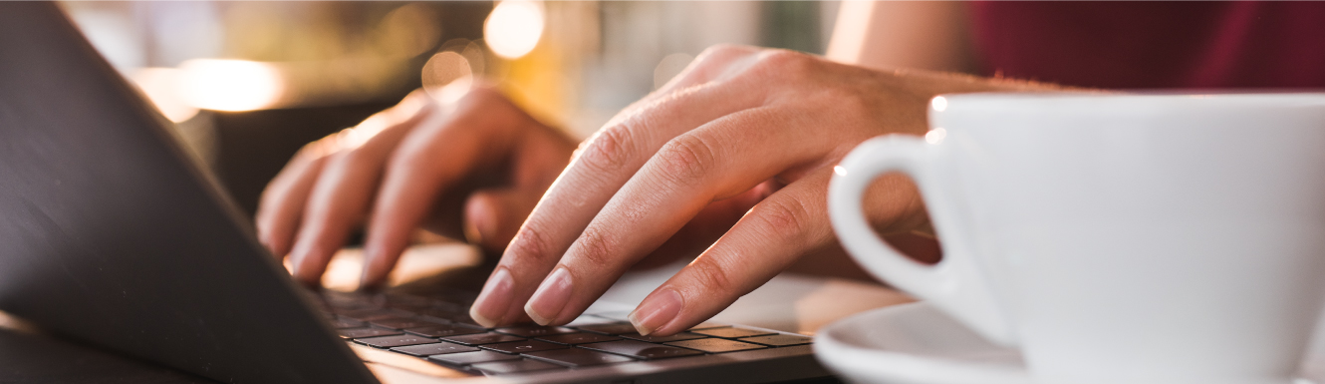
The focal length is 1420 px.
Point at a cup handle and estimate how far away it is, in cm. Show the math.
Location: (898, 267)
Edge pixels: (852, 151), (1003, 344)
Apparent size = √((1003 − 852)² + (344 − 151)²) = 245 px
True size ≈ 5.0 cm
Depth = focal length × true size ÷ apparent size = 1420 × 5.0 ÷ 245 = 29.0 cm
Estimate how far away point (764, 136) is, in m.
0.39
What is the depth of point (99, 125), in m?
0.27
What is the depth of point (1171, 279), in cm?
26.2
